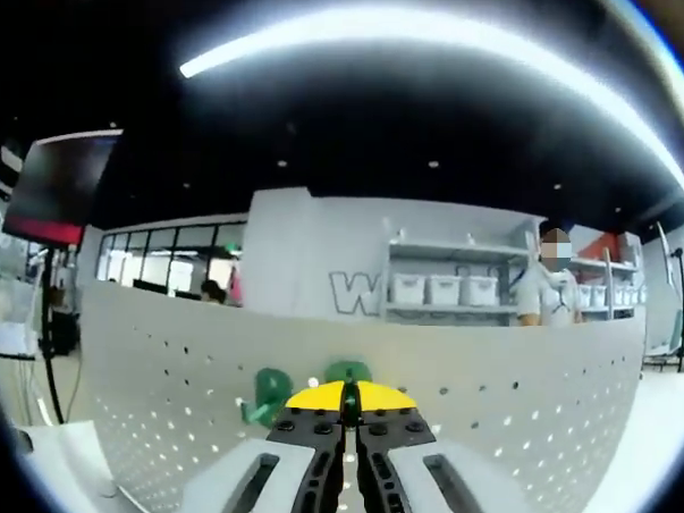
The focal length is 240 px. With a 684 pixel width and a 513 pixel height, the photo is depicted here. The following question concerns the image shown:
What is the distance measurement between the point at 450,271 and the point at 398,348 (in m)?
2.670

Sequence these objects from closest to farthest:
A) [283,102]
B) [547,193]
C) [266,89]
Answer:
1. [266,89]
2. [283,102]
3. [547,193]

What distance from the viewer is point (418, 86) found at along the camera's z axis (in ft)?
4.814

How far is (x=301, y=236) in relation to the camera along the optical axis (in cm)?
277.7

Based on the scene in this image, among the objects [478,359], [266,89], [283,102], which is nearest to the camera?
[478,359]

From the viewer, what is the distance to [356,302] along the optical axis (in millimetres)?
2631

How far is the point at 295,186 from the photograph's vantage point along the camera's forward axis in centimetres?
292.5

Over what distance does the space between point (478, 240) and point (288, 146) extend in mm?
2402

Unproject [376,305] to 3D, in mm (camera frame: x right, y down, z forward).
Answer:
(374, 542, 2590)

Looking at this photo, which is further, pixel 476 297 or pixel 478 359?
pixel 476 297

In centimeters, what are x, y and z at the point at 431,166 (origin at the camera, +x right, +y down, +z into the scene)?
(94.1, -97.2, 230.9)

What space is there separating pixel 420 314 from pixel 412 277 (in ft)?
1.665

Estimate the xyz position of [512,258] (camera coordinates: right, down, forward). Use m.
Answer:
(1.843, -0.008, 2.142)

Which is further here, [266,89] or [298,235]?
[298,235]

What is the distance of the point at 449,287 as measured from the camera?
1.926 metres

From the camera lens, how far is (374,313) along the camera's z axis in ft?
8.427

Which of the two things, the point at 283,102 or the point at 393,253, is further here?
the point at 393,253

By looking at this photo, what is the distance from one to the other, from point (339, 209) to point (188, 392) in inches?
114.06

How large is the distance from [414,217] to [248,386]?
2861mm

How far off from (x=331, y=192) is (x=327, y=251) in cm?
76.6

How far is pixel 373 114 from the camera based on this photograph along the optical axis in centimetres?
181.7

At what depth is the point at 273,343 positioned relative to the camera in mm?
136

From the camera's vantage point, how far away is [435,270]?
2.521m
